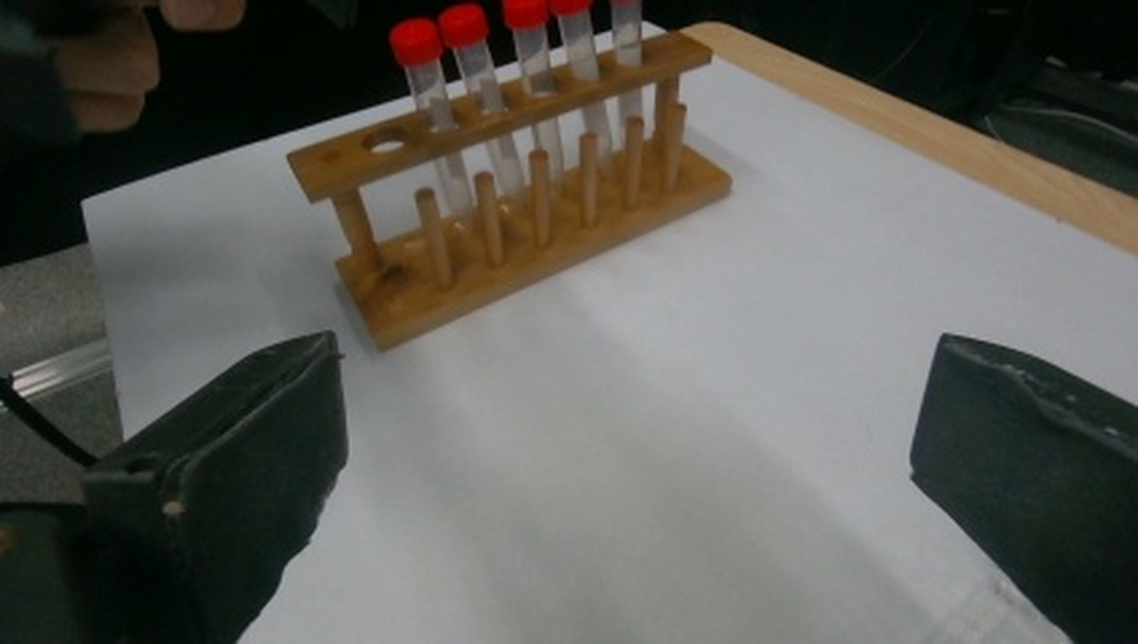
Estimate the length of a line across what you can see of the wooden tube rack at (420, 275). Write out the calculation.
Actual size ≈ 19.7 cm
Edges: (349, 246), (679, 104)
Size in the image = √((679 − 349)² + (246 − 104)²) = 359 px
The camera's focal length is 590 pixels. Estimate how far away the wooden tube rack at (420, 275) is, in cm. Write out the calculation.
Depth = focal length × actual size ÷ size in the image = 590 × 19.7 ÷ 359 = 32.4 cm
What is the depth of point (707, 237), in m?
0.355
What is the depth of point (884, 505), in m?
0.237
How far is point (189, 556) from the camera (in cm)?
5.6
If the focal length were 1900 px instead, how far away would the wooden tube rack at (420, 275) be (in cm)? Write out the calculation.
Depth = focal length × actual size ÷ size in the image = 1900 × 19.7 ÷ 359 = 104.3 cm
